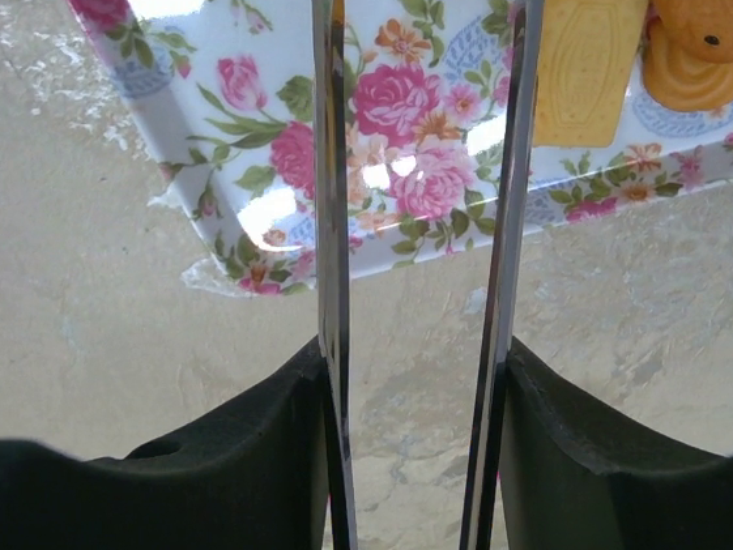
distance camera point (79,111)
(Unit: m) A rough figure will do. I'd estimate 0.22 metres.
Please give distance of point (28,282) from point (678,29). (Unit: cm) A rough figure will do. I'd say 27 centimetres.
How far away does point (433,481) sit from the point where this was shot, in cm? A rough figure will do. Estimated at 32 centimetres.
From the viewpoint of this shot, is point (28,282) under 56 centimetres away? yes
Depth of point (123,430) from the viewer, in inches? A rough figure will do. 12 inches from the camera.
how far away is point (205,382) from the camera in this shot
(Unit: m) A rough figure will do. It's about 0.29 metres away.
